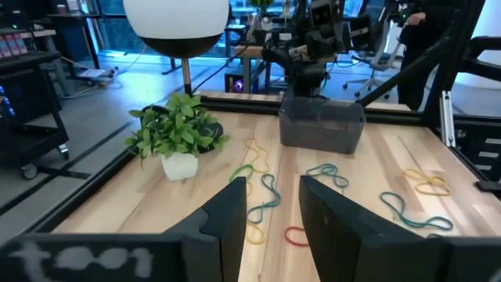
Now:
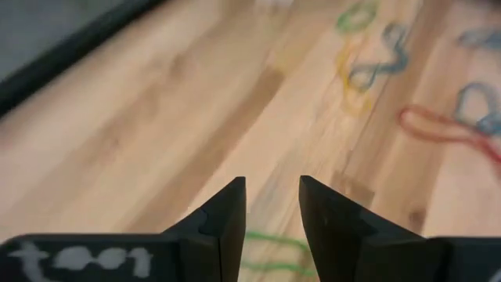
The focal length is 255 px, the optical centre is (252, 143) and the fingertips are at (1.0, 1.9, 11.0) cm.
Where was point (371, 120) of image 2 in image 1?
[268, 244]
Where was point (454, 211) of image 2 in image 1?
out of view
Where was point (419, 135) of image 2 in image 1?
[299, 245]
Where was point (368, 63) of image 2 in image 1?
[256, 204]
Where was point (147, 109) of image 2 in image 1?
out of view
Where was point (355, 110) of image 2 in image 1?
[255, 240]
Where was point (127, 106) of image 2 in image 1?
out of view
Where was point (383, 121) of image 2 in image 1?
[276, 242]
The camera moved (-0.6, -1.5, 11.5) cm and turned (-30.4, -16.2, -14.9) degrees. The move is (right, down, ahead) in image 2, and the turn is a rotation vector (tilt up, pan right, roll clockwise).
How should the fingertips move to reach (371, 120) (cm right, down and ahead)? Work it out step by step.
Match in image 1: (268, 244)
Lens distortion: small
Corrected for the turn = (268, 244) rotated by (30.4, 16.2, 14.9) degrees = (332, 116)
Shift in x = 332 - 371 = -39 px
Pixels from centre = 332 - 252 = 80 px
Depth = (focal length * move right - pixels from centre * move ahead) / shift = (255 * (-0.6) - 80 * 11.5) / (-39) = (-153 - 920) / (-39) = -1073 / (-39) = 27.5 cm
Right of the camera = (x - centre x) * depth / focal length = (371 - 252) * 27.5 / 255 = 12.8 cm
Down from the camera = (y - centre y) * depth / focal length = (120 - 143) * 27.5 / 255 = -2.5 cm
From the fingertips = (right, down, depth) - fingertips = (12.8, -2.5, 27.5) - (1.0, 1.9, 11.0) = (11.8, -4.4, 16.5) cm
Is that point where the fingertips would close? no
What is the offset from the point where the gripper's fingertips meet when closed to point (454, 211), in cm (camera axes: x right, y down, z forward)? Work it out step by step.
Match in image 1: out of view, so can't triangulate
Depth: about 21.8 cm
Right of the camera: about 17.6 cm
Down from the camera: about 5.9 cm
From the fingertips = (right, down, depth) - fingertips = (17.6, 5.9, 21.8) - (1.0, 1.9, 11.0) = (16.6, 4.0, 10.8) cm
Is that point where the fingertips would close? no
